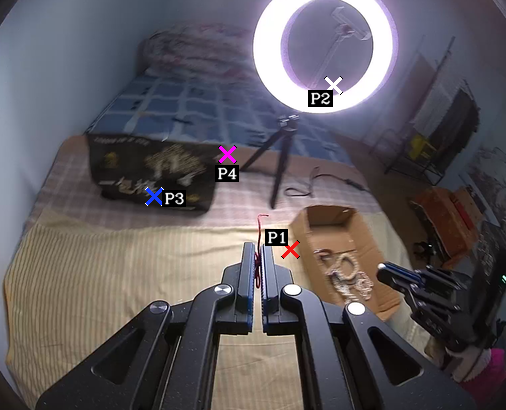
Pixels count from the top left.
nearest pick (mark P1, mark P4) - Mark P1.
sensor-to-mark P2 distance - 12 inches.
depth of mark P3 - 13 inches.
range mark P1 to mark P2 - 13 inches.
